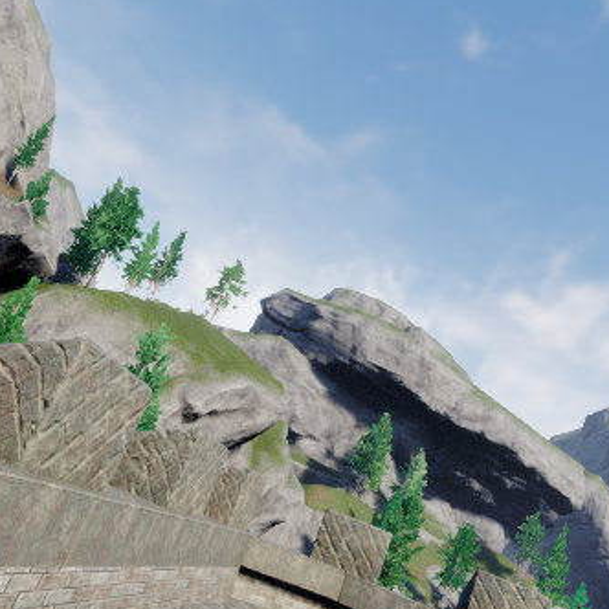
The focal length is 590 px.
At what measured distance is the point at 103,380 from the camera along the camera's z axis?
4.39 meters

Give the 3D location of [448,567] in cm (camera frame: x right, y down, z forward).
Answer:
(1705, 3175, 6930)

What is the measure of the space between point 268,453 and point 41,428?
59216 millimetres

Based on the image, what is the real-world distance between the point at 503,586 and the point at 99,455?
8933 mm

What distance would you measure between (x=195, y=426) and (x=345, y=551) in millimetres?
35623

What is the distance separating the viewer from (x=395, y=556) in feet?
176

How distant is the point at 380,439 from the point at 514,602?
67833 millimetres

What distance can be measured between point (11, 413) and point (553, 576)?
76.0 meters

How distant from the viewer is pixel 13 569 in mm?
3484

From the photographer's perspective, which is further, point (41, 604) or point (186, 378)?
point (186, 378)

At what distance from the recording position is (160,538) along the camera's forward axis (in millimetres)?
5672

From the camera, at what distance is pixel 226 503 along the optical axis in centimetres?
929

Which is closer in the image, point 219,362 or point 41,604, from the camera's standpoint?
point 41,604

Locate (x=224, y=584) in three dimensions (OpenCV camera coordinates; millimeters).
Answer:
(-1278, 4416, 8891)

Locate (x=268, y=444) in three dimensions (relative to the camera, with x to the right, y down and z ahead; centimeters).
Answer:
(-412, 1555, 6327)

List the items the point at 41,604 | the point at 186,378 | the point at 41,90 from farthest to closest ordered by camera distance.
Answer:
the point at 41,90, the point at 186,378, the point at 41,604

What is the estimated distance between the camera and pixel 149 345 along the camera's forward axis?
11875 millimetres

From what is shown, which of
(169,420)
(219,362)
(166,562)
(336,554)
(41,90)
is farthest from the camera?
(41,90)

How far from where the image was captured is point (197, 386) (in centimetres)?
4566

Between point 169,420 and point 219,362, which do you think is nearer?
point 169,420

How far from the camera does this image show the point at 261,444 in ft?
205

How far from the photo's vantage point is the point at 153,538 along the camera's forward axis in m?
5.49

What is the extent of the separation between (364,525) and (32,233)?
3850 centimetres
